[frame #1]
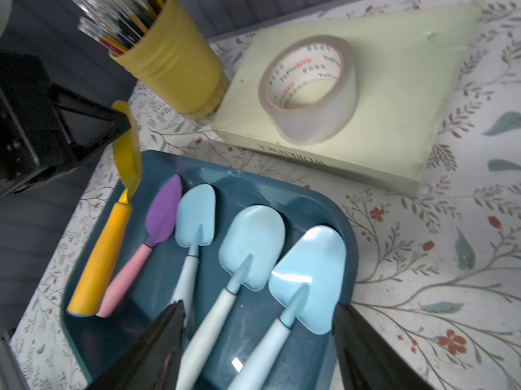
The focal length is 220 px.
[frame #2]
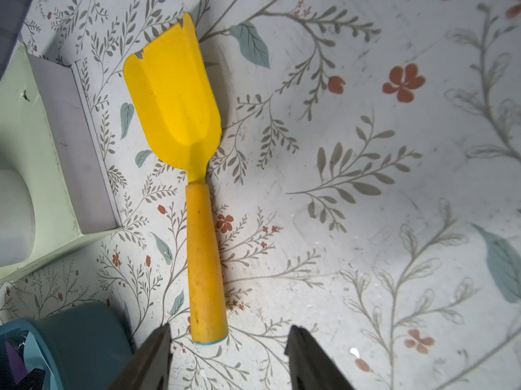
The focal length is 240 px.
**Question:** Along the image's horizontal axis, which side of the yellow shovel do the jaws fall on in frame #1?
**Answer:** right

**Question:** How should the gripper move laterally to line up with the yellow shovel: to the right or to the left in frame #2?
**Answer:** left

